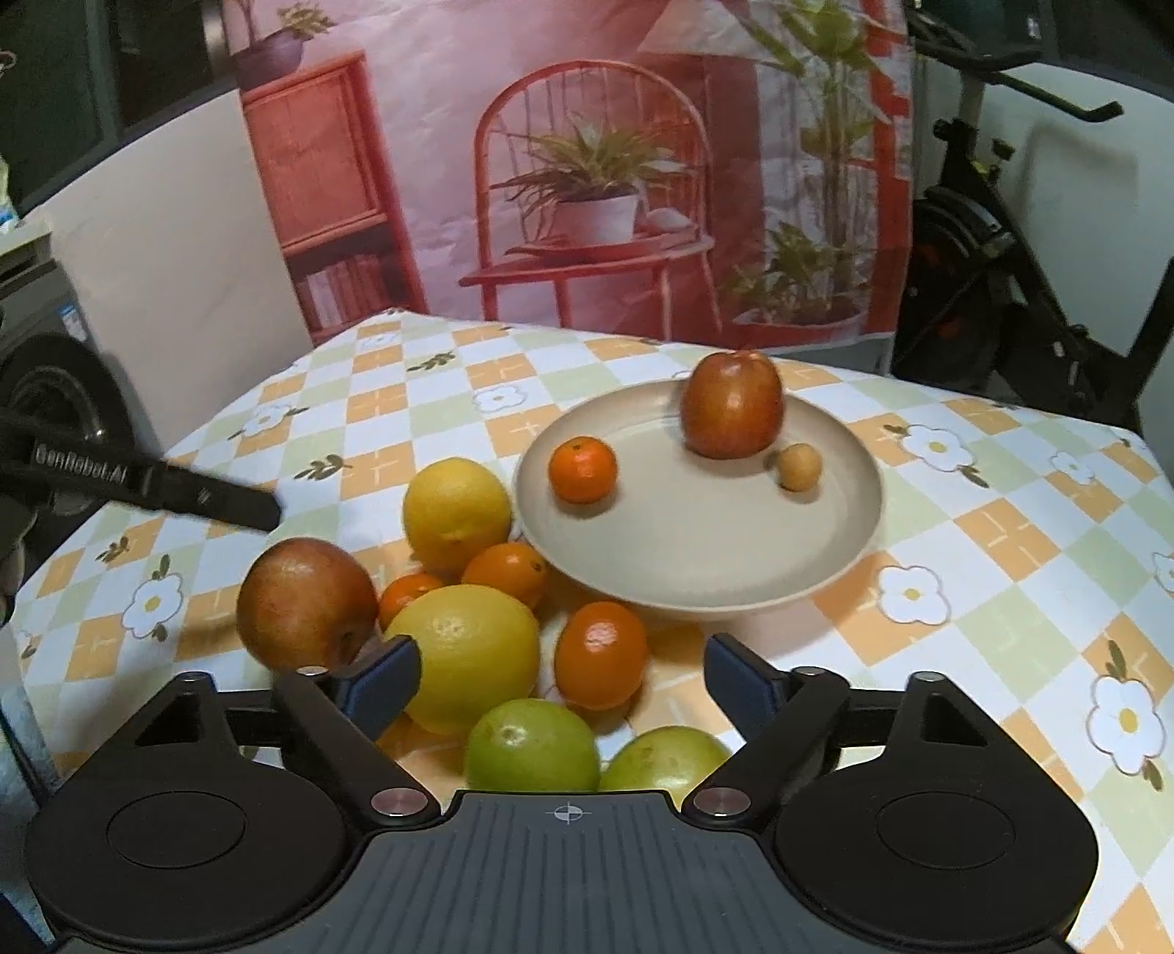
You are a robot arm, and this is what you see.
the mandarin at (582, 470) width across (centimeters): 3.8
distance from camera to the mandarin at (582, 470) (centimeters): 28.6
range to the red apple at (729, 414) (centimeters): 28.6
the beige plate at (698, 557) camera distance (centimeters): 26.2
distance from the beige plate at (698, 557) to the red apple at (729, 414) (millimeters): 83
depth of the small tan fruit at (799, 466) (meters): 0.274
